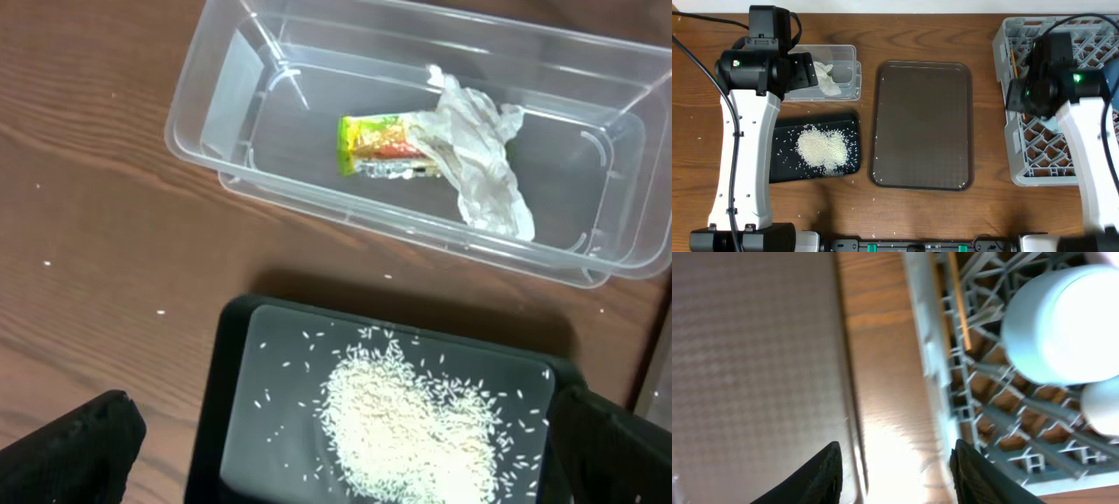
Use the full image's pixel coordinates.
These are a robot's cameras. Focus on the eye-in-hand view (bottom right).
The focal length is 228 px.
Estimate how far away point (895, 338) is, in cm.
29.3
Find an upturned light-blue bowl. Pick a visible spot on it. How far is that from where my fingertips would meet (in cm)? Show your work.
Where the fingertips would meet: at (893, 460), depth: about 9.5 cm
Upturned light-blue bowl: at (1063, 326), depth: about 18.6 cm
Forward = object depth - fingertip depth = 18.6 - 9.5 = 9.1 cm
Right of the fingertips: about 14.2 cm
Down from the fingertips: about -7.7 cm
Distance = sqrt(forward^2 + right^2 + down^2) = sqrt(9.1^2 + 14.2^2 + (-7.7)^2) = 18.5 cm
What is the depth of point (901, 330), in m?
0.292
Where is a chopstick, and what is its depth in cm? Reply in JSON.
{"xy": [960, 300], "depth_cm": 25.9}
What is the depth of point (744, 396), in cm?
31.0
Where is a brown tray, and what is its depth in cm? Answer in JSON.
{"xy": [749, 357], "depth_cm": 30.4}
